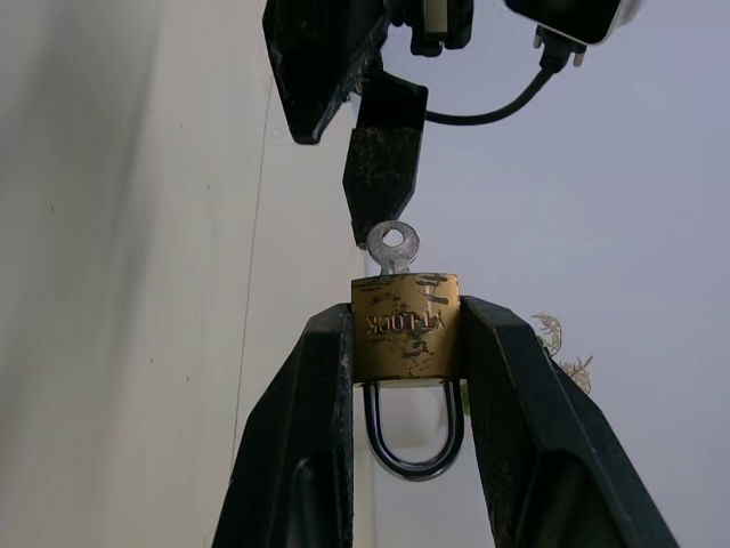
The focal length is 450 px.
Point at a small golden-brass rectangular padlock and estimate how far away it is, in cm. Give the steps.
Position in the image: (404, 313)
Edge pixels: (404, 274), (407, 378)
Apparent size = √((407 - 404)² + (378 - 274)²) = 104 px
Physical size ≈ 2.2 cm
Distance from the camera = focal length · physical size / apparent size = 450 · 2.2 / 104 = 9.5 cm
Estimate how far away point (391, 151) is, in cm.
15.2
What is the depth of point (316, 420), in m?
0.064
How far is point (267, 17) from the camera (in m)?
0.100
